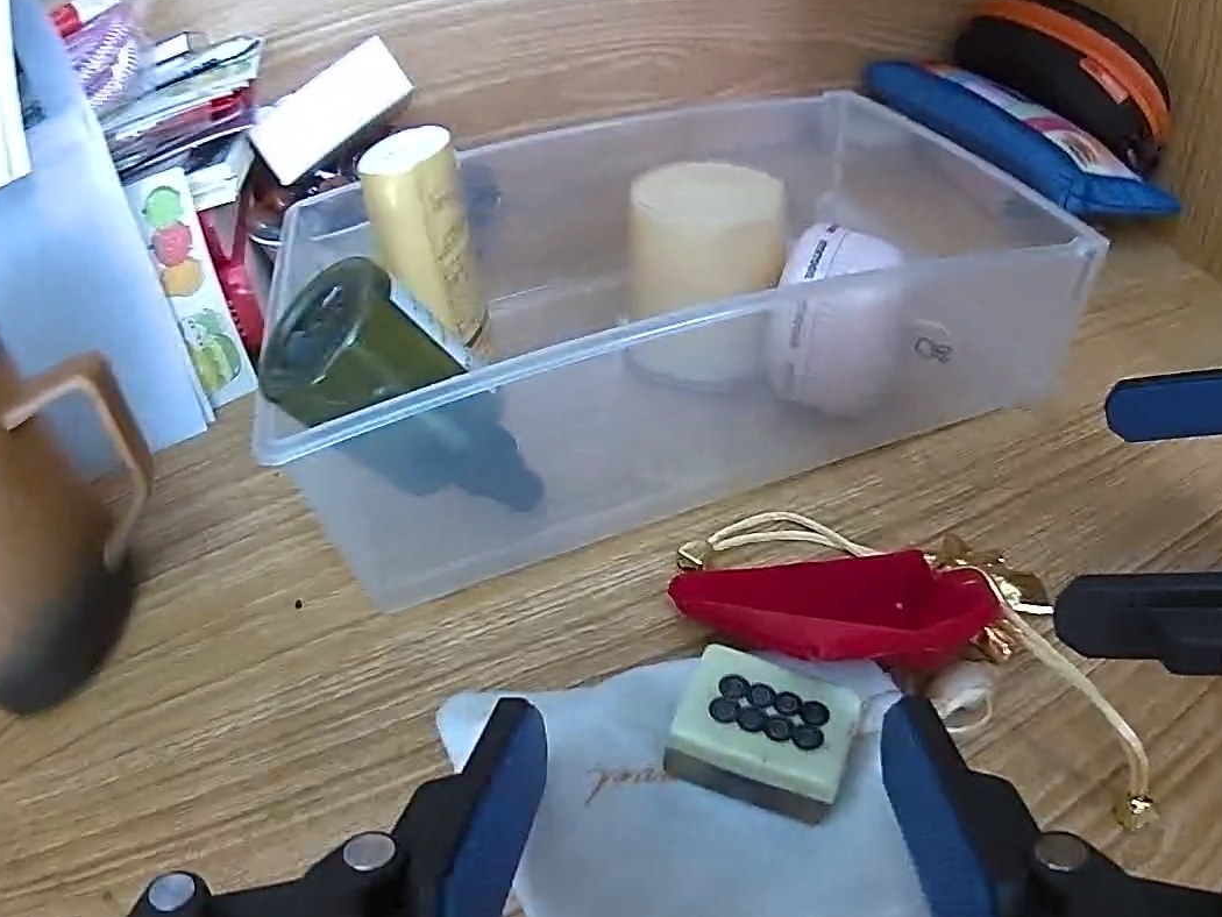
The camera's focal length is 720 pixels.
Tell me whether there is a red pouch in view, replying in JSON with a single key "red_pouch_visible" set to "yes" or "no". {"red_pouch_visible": "yes"}
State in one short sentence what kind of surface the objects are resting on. They are resting on a light brown surface with a wood grain.
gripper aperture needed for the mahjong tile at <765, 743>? 3.5 centimetres.
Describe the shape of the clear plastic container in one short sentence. It is a rectangular, open-topped box.
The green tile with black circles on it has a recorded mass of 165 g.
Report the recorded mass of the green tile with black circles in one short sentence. The recorded mass of the green tile is 165 g.
